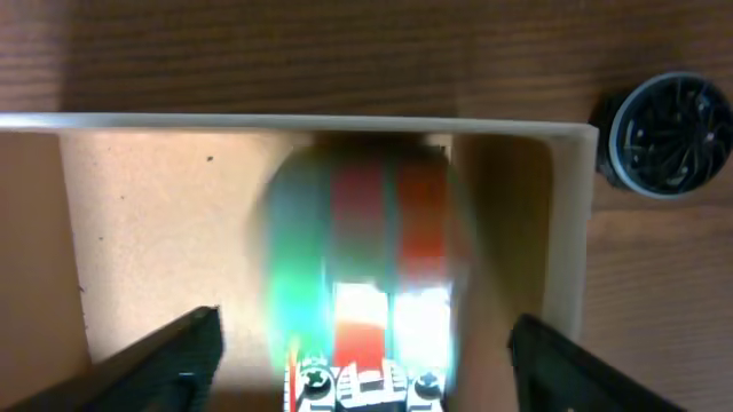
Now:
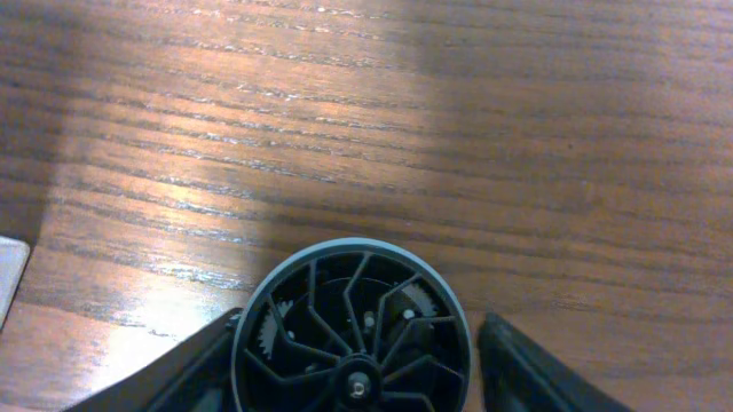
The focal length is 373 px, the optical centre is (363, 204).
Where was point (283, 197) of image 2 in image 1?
[587, 68]
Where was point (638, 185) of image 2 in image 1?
out of view
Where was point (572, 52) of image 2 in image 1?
out of view
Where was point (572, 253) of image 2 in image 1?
out of view
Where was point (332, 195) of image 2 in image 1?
[616, 59]
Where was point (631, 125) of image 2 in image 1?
out of view
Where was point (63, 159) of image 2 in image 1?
[457, 79]
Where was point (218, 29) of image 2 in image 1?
out of view
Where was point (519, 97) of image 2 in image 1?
out of view
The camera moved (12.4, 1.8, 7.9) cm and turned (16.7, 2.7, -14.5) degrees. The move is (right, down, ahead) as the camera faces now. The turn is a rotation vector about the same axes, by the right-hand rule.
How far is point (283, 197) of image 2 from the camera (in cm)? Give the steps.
Match in image 1: (587, 68)
Lens distortion: small
Corrected for the turn = (587, 68) rotated by (-16.7, -2.7, 14.5) degrees = (568, 236)
Disparity in x = 568 − 283 = 285 px
Pixels from centre = 568 − 363 = 205 px
Depth = (focal length × move right − pixels from centre × move ahead) ÷ disparity = (373 × 12.4 − 205 × 7.9) ÷ 285 = (4625.2 − 1619.5) ÷ 285 = 3005.7 ÷ 285 = 10.5 cm
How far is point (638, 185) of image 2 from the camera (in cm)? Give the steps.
Match in image 1: out of view, so can't triangulate
Depth by eye ≈ 11.2 cm
